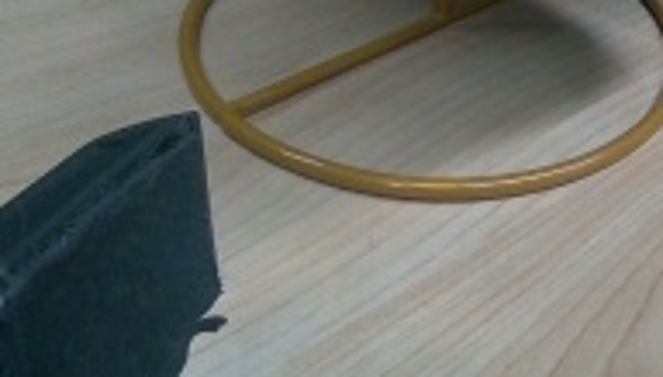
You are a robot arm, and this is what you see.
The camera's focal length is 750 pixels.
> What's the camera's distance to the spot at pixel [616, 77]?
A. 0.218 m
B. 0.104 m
A.
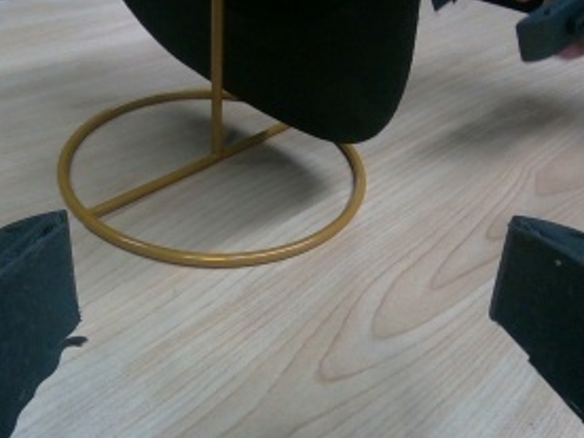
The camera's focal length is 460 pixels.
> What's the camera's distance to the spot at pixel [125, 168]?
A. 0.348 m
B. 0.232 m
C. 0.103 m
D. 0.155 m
B.
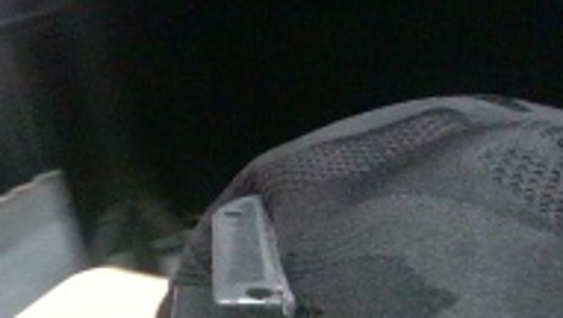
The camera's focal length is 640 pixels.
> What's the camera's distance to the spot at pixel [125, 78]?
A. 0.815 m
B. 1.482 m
B.
